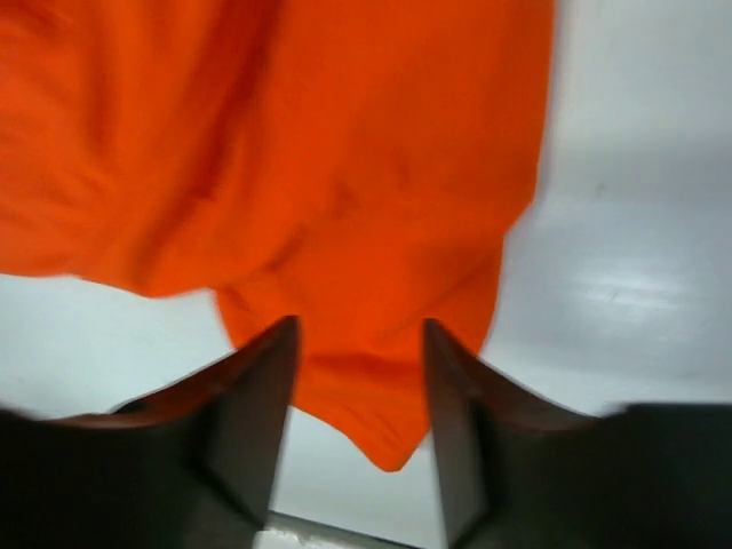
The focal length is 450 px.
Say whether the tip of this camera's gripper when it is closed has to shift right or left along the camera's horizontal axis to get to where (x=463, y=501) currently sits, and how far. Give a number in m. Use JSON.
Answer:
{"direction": "right", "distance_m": 0.021}

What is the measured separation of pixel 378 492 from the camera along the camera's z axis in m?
0.297

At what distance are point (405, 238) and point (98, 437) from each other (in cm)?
17.8

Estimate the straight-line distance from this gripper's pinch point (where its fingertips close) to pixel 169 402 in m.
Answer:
0.077

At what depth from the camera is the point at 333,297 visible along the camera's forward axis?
23.9cm

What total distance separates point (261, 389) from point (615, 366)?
0.595 ft

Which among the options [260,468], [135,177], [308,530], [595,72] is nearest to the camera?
[260,468]

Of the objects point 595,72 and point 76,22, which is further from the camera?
point 76,22

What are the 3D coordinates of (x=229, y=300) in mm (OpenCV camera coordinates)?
(-85, 17, 260)

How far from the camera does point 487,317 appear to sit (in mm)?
221

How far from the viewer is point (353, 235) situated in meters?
0.221

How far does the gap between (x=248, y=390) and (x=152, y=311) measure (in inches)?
9.37

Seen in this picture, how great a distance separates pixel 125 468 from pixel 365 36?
18.4 centimetres

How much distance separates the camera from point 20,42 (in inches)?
9.31

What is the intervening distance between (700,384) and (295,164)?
0.705 ft

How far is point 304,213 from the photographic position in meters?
0.220

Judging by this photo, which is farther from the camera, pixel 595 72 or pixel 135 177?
pixel 135 177

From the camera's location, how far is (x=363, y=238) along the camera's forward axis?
22.0 centimetres

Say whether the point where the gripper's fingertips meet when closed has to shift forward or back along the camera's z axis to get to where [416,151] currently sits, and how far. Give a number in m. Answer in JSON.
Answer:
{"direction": "forward", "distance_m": 0.048}

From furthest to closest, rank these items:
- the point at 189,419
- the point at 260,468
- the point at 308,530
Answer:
the point at 308,530
the point at 260,468
the point at 189,419

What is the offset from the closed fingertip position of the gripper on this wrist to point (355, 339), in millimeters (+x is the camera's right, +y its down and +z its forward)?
(-6, 18, 96)

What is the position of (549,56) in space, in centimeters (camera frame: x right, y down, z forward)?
(6.8, -8.4, 17.4)

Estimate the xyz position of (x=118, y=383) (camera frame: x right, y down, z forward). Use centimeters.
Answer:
(-19.6, 8.5, 33.8)

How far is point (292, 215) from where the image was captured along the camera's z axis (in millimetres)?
222

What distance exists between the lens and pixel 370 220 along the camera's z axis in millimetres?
215

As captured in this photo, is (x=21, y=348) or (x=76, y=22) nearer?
(x=76, y=22)
